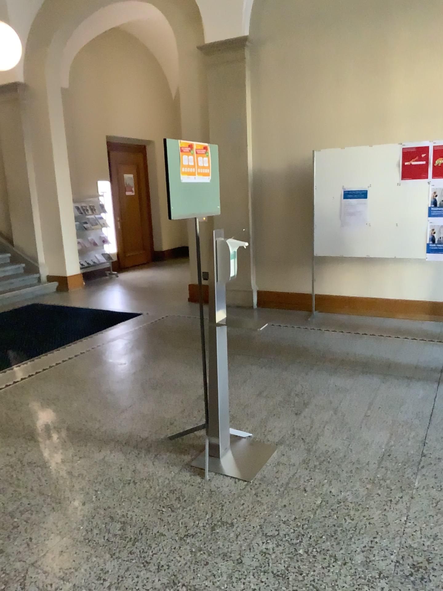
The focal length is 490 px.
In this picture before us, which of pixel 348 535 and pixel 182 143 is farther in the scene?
pixel 182 143

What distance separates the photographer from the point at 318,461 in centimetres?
280

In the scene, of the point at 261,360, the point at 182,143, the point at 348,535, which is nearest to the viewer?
the point at 348,535

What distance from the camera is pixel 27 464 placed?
2893mm

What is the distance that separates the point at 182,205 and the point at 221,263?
15.6 inches

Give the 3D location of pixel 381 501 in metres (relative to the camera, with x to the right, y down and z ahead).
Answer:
(0.79, 1.05, 2.44)

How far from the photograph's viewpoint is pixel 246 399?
3.63m

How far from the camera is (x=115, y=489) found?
2.61 meters

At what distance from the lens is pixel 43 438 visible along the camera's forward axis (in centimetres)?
319

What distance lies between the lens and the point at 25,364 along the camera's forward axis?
14.9 feet

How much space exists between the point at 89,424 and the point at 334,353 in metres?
2.32

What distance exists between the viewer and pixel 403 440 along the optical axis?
298 centimetres

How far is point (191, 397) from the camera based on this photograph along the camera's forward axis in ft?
12.3

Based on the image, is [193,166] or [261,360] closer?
[193,166]

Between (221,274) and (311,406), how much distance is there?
1406 mm

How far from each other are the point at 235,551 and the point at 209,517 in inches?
10.3

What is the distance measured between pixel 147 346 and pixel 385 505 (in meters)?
3.03

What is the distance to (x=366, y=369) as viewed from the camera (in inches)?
164

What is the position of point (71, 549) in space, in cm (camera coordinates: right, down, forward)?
(-66, 116, 219)

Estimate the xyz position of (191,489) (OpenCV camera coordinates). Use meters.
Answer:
(-0.15, 1.05, 2.59)

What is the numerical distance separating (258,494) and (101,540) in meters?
0.80

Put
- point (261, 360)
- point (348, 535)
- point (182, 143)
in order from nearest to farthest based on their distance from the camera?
point (348, 535)
point (182, 143)
point (261, 360)
